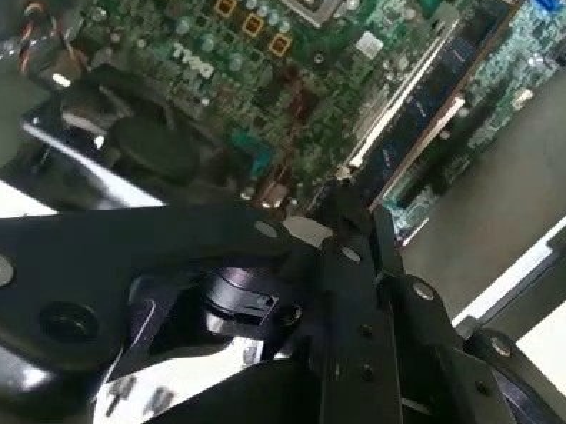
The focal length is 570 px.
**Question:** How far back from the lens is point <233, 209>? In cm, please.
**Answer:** around 11.3 cm

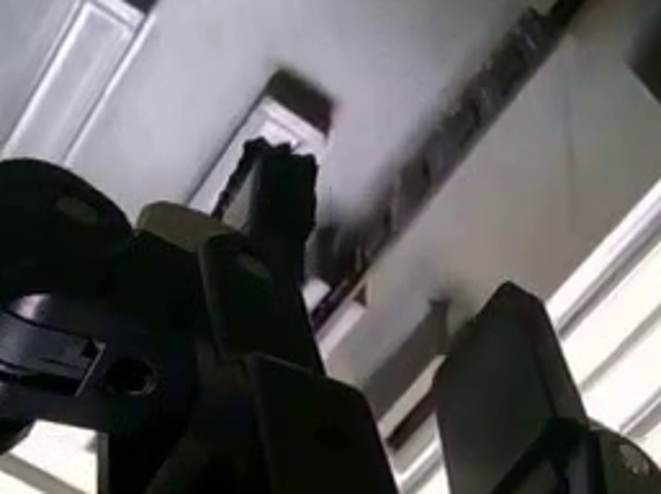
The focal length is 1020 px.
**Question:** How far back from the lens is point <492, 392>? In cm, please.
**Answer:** around 14.0 cm

